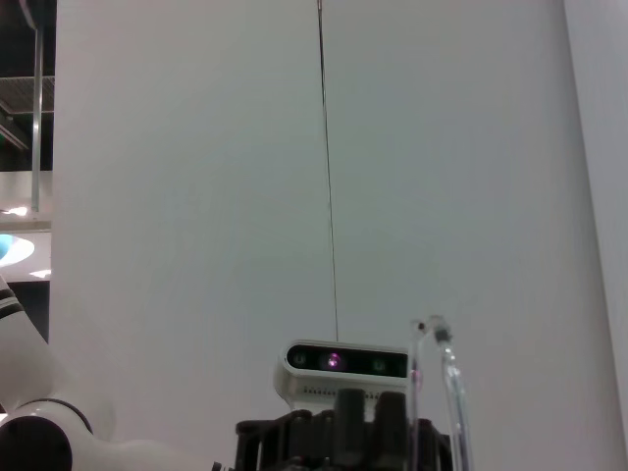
Q: Depth reading at the point at (x=607, y=24)?
A: around 813 millimetres
Q: Let me know the depth of the point at (x=268, y=343).
A: around 806 millimetres
Q: Judge whether the point at (x=89, y=143) lies more than 300 millimetres away from the camera. Yes or no?
A: yes
Q: camera to the point at (x=213, y=368) distance pls
A: around 799 millimetres
